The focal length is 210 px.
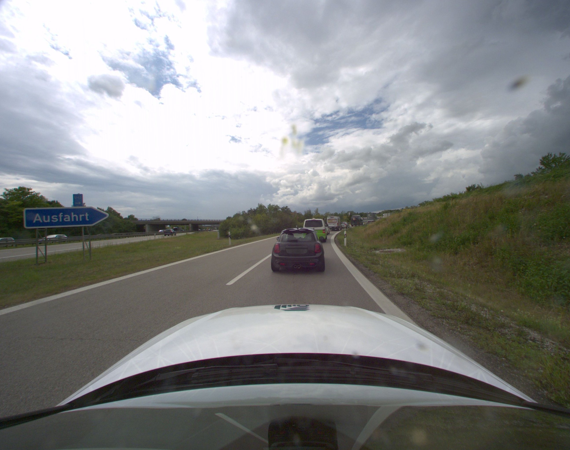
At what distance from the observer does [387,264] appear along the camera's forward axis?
7553 millimetres

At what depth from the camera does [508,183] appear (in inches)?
1063

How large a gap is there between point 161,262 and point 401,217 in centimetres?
2067

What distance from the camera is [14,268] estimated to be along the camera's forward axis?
8.91 metres

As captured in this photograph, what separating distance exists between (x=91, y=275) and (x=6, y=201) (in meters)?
65.6

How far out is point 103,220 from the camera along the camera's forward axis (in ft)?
36.5

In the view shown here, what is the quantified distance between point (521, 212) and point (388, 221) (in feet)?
50.7

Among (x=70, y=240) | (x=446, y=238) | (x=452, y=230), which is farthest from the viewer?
(x=70, y=240)

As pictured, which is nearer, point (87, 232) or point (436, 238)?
point (436, 238)

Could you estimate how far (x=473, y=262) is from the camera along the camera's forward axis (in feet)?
24.4

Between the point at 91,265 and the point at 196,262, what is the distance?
4.66 m

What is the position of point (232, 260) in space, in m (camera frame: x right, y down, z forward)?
(-2.47, 1.62, 9.38)

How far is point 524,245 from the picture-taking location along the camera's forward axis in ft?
20.3

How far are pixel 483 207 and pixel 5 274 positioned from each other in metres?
20.9

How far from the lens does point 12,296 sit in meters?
4.99

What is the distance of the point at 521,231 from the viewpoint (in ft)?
23.1

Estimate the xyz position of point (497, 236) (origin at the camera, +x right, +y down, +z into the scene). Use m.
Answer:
(7.55, 0.45, 7.72)

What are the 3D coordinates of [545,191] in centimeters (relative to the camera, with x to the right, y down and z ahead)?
(1011, -127, 842)

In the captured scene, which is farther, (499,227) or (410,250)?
(410,250)

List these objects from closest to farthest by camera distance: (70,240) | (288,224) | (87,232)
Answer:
(70,240) < (288,224) < (87,232)

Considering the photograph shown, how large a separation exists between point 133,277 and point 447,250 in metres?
11.6

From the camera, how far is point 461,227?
33.5ft

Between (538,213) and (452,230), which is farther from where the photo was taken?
(452,230)
